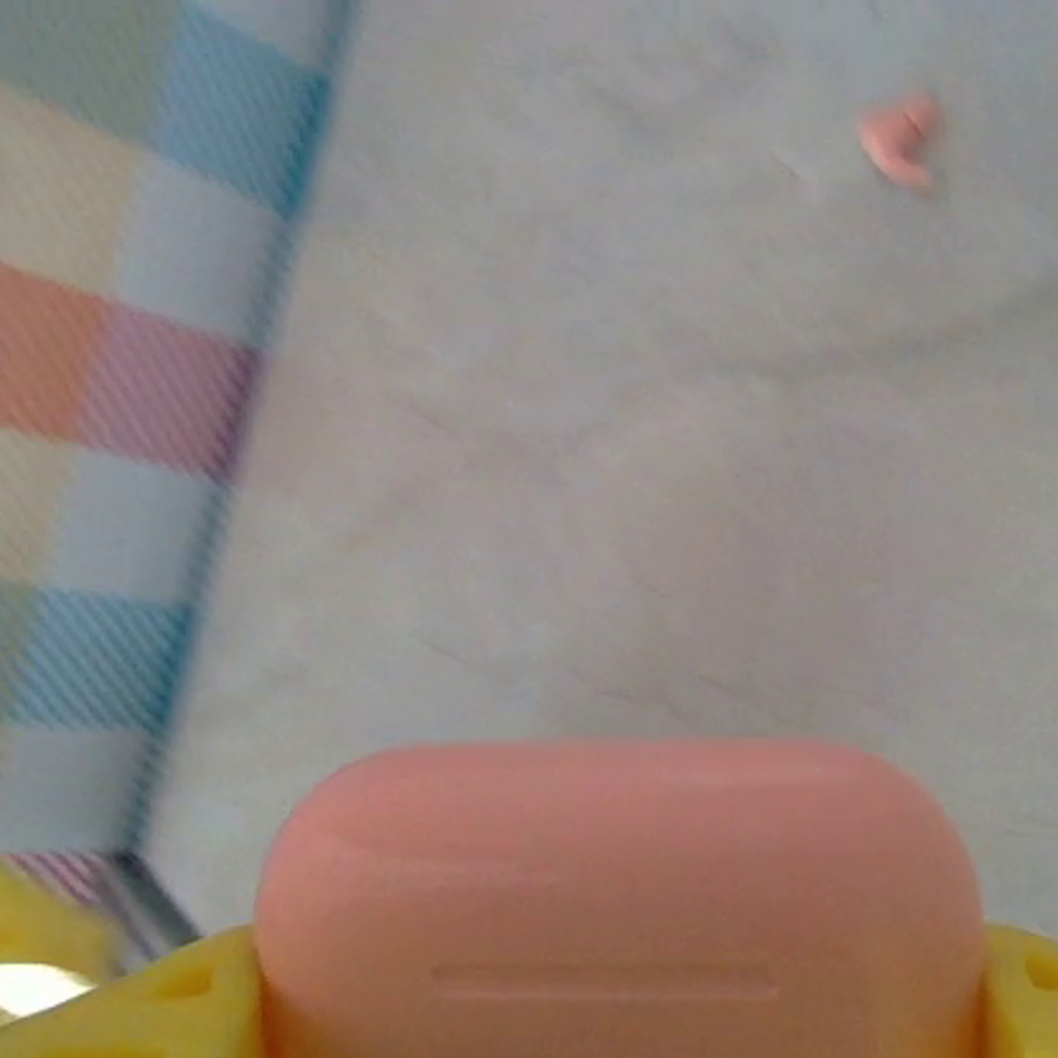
**Question:** What distance is there between the pink earbud at (901,136) and the salmon-pink case at (619,980)? Roughly is fine.
**Answer:** Straight line: 30 cm.

**Question:** 4 cm: is the pink earbud wider than that? True or false?
**Answer:** false

**Question:** distance from camera to the pink earbud? Roughly is fine.
**Answer:** Estimated at 30 cm.

